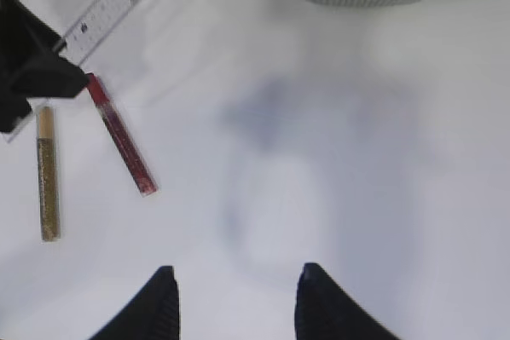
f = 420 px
Operator: Along the approach direction, how far is the gold pen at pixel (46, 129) past the fingertips? I need it in cm. Round it.
Robot: 29 cm
Operator: How should I move, left or right, to get my gripper in line with the red glitter glue tube?
Robot: left
Operator: Where does the gold pen sit, left or right, with respect to the gripper?
Robot: left
Operator: I need the approach-axis distance from the fingertips to the red glitter glue tube. I need it in cm. Round it.
Robot: 27 cm
